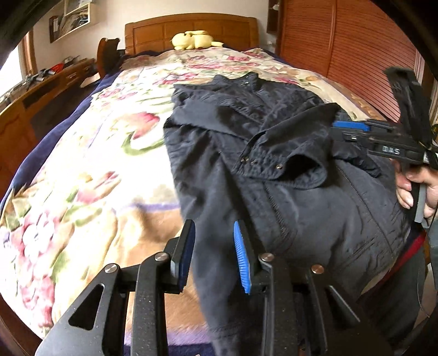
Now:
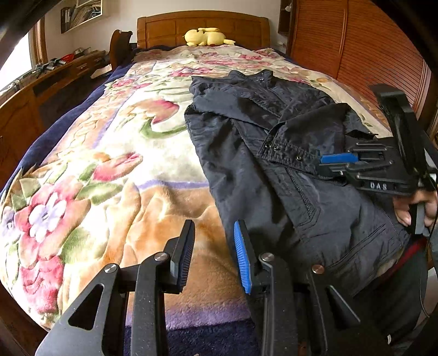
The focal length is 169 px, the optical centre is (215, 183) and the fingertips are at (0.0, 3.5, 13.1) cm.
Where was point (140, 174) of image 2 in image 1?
[117, 195]
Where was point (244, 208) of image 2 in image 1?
[210, 236]
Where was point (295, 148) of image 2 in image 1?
[275, 158]
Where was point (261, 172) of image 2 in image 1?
[234, 191]
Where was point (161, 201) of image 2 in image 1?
[134, 226]
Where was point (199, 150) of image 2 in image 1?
[173, 169]
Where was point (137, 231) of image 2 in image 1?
[113, 256]
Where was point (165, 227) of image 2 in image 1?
[136, 254]
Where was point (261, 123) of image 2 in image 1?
[241, 134]
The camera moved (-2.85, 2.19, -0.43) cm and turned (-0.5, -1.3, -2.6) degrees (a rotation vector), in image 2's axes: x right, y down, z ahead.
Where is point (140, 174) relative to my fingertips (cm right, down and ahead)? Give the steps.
Same point in image 1: (117, 195)
Lens distortion: too large to triangulate
Depth ≈ 21.2 cm
Right of the camera ≈ -10.1 cm
Down from the camera ≈ -1.3 cm
From the fingertips = (right, down, depth) − fingertips = (-10.1, -1.3, 21.2) − (0.0, 3.5, 13.1) = (-10.1, -4.8, 8.1) cm
Between the fingers? no
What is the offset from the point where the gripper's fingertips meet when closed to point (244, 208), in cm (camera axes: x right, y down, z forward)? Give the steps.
Same point in image 1: (210, 236)
Lens distortion: small
Without the rotation = (210, 236) rotated by (0.5, 1.3, 2.6) degrees = (211, 234)
Disparity in x = 211 − 244 = -33 px
Pixels from centre = 211 − 215 = -4 px
Depth = (focal length × move right − pixels from centre × move ahead) / disparity = (169 × (-2.85) − (-4) × (-0.43)) / (-33) = (-481.65 − 1.72) / (-33) = -483.37 / (-33) = 14.6 cm
Right of the camera = (x − centre x) × depth / focal length = (244 − 215) × 14.6 / 169 = 2.5 cm
Down from the camera = (y − centre y) × depth / focal length = (208 − 183) × 14.6 / 169 = 2.2 cm
From the fingertips = (right, down, depth) − fingertips = (2.5, 2.2, 14.6) − (0.0, 3.5, 13.1) = (2.5, -1.3, 1.5) cm
Between the fingers? no
